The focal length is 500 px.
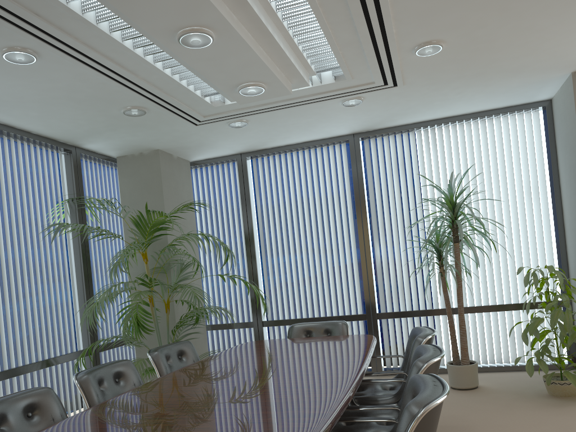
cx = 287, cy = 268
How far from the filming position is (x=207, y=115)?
4.96m

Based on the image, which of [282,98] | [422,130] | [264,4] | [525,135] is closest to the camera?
[264,4]

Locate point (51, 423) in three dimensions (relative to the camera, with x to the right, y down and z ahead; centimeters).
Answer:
(-142, 93, 298)

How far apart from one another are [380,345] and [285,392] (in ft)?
12.1

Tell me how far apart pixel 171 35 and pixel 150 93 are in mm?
1402

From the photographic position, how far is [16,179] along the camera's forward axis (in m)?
4.85

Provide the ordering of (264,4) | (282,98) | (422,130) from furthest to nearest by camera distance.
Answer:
(422,130)
(282,98)
(264,4)

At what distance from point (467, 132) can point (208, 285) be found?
12.7 feet

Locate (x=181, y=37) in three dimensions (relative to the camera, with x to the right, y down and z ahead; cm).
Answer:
(-62, -134, 288)

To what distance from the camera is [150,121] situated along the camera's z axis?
497 cm

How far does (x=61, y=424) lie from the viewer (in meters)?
2.53

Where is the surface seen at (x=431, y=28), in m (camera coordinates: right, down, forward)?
(1.02, -1.72, 3.55)

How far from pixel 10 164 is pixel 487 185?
518cm

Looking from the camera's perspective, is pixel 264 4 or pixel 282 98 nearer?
pixel 264 4

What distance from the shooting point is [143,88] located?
4085 millimetres

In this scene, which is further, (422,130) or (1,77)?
(422,130)

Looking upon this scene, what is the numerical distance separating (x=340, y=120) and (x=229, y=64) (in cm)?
242

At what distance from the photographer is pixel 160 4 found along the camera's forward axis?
2.56 m

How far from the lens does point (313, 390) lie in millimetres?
2727

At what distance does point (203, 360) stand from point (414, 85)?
317cm

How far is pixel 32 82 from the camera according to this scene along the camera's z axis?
378 centimetres

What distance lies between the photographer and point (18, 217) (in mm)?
4825

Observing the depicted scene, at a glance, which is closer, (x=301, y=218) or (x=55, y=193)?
(x=55, y=193)
